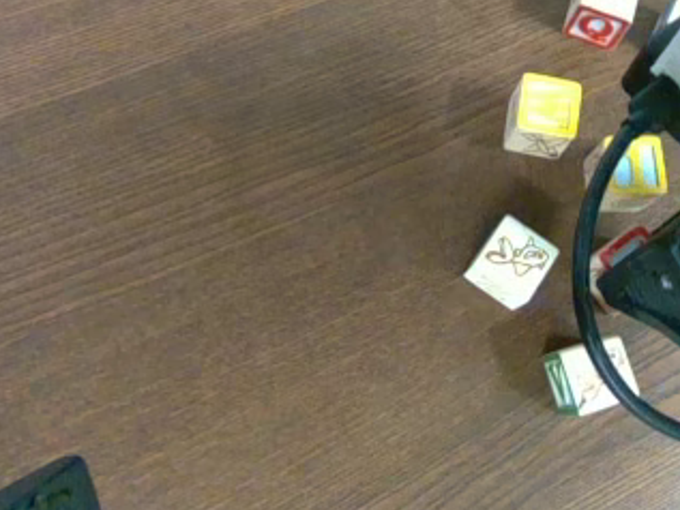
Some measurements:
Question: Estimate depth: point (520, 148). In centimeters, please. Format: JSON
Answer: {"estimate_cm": 35.9}

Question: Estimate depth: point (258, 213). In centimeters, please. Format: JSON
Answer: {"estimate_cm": 35.6}

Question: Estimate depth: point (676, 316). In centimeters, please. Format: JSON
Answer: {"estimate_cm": 26.5}

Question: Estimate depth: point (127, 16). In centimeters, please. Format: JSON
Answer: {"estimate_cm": 38.2}

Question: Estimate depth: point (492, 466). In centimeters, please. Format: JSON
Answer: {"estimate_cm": 32.4}

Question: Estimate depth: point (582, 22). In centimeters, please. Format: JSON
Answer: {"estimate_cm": 36.3}

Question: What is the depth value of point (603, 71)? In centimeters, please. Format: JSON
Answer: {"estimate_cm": 37.3}

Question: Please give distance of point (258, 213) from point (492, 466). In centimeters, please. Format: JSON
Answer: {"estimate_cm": 16.8}

